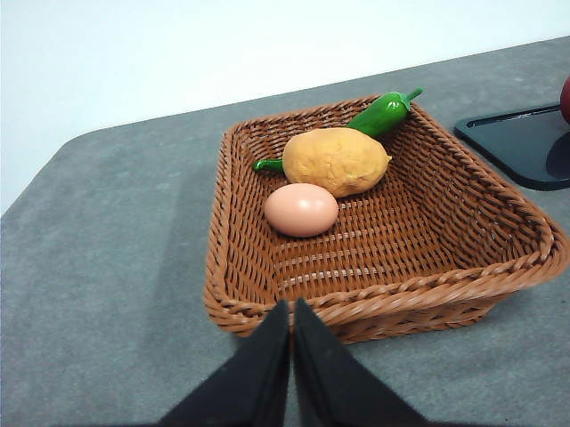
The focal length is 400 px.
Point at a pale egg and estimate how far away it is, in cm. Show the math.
Location: (301, 208)
Edge pixels: (264, 210), (337, 210)
Apparent span = 337 − 264 = 73 px
True span ≈ 5.9 cm
Distance from the camera = focal length × true span / apparent span = 400 × 5.9 / 73 = 32.3 cm
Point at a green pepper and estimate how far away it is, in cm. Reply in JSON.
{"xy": [385, 112], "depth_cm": 38.6}
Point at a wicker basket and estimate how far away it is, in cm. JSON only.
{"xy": [374, 294], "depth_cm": 20.1}
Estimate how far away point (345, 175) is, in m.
0.340
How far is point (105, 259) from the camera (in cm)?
37.0
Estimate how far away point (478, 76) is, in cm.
63.6
